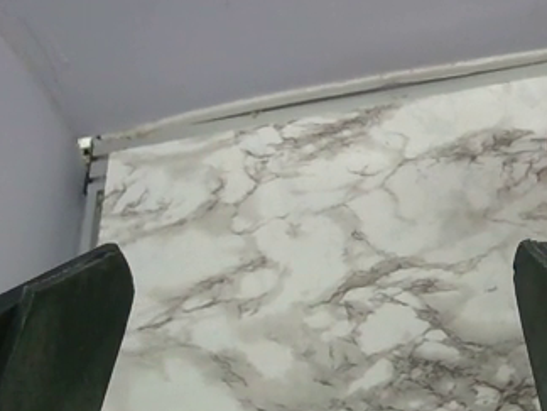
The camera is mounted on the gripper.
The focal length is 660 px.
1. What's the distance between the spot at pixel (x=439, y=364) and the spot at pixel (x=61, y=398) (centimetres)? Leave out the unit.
44.5
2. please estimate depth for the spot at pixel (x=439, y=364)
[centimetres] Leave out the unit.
52.1
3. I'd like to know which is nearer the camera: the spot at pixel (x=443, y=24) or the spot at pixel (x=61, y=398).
spot at pixel (x=61, y=398)
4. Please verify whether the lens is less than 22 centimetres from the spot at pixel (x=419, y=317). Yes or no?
No.
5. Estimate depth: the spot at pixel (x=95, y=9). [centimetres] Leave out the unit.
63.6
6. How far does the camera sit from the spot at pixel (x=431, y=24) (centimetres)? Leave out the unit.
66.2
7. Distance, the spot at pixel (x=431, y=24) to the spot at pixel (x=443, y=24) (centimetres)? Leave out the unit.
1.3
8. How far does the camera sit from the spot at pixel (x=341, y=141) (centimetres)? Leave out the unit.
67.2
